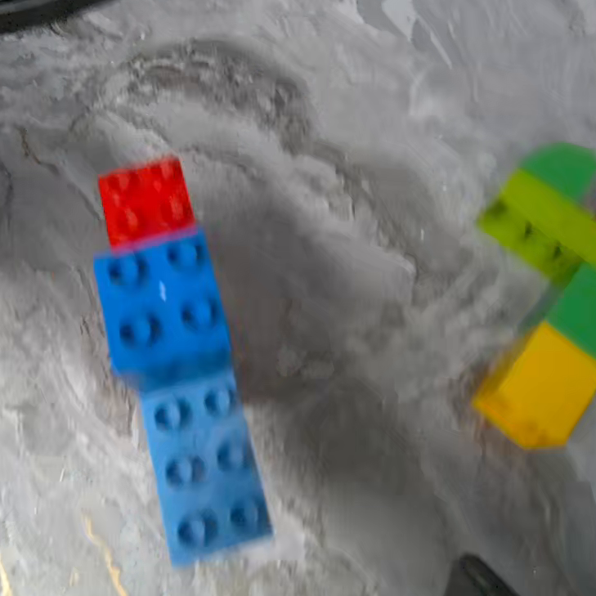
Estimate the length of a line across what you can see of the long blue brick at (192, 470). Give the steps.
Physical span ≈ 3.0 cm
Edge pixels: (156, 480), (253, 456)
Span in pixels = sqrt((253 - 156)^2 + (480 - 456)^2) = 100 px
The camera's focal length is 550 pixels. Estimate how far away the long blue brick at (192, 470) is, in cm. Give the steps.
Depth = focal length * physical span / span in pixels = 550 * 3.0 / 100 = 16.5 cm
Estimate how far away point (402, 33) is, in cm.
33.9
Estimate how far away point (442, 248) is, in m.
0.294
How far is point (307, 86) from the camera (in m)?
0.329
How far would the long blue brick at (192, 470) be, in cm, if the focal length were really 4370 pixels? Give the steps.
Depth = focal length * physical span / span in pixels = 4370 * 3.0 / 100 = 131.1 cm
